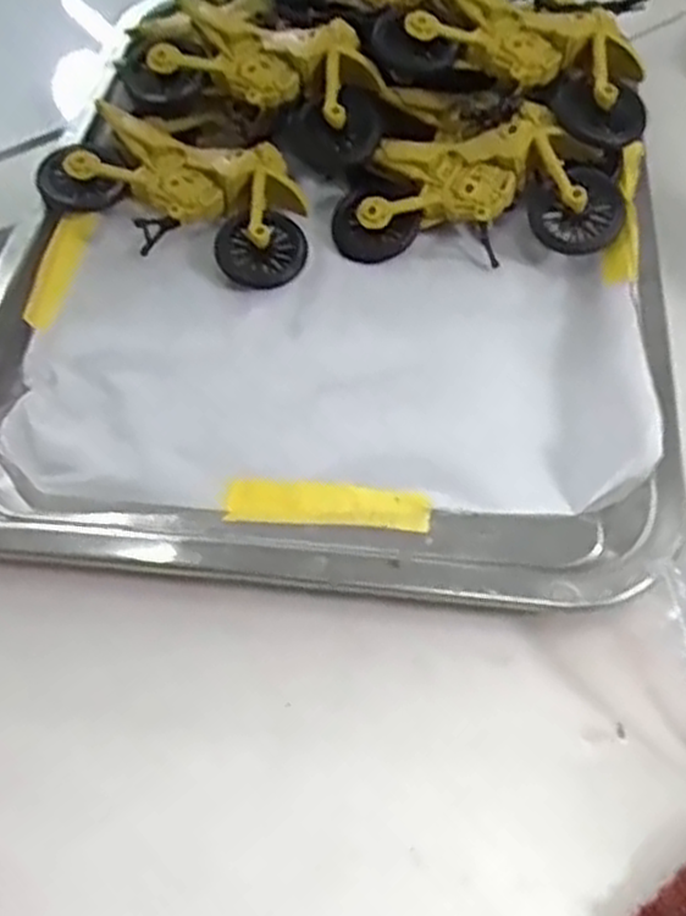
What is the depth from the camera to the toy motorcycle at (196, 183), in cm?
39.3
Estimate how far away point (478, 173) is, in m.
0.370
